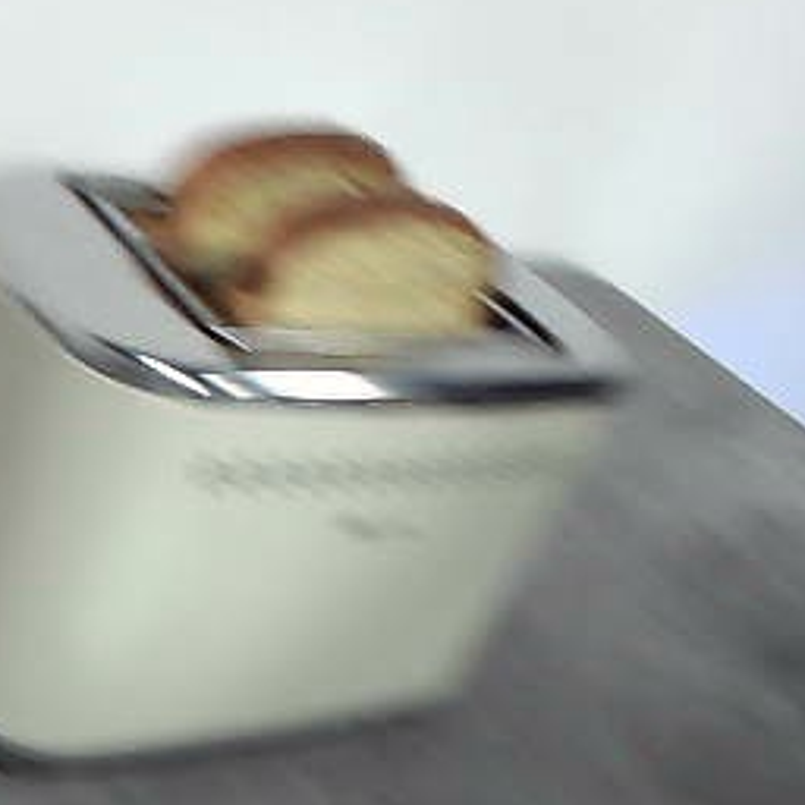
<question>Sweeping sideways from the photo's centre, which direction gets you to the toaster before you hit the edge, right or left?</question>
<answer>left</answer>
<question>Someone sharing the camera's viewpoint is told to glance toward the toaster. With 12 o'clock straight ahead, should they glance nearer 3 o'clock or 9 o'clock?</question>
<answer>9 o'clock</answer>
